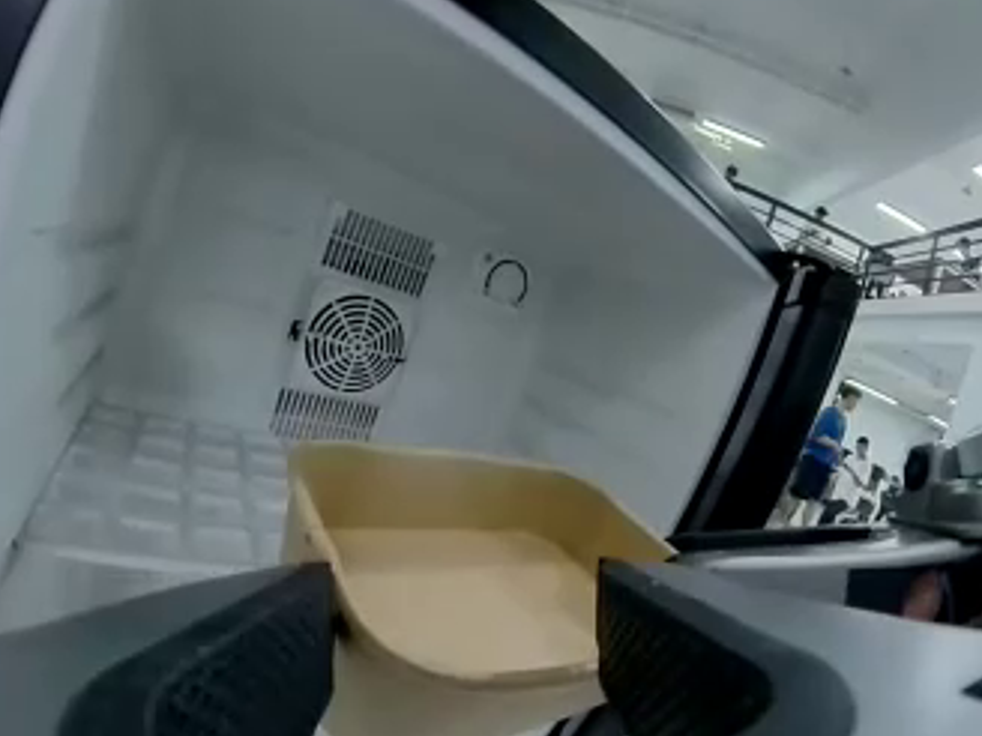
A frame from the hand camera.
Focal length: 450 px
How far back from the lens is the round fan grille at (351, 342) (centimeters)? About 34.5 centimeters.
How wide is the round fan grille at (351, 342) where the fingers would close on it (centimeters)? About 8.0 centimeters.
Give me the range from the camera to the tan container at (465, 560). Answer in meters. Roughly 0.151 meters.
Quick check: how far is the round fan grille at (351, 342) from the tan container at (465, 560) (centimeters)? Estimated: 22.7 centimeters.
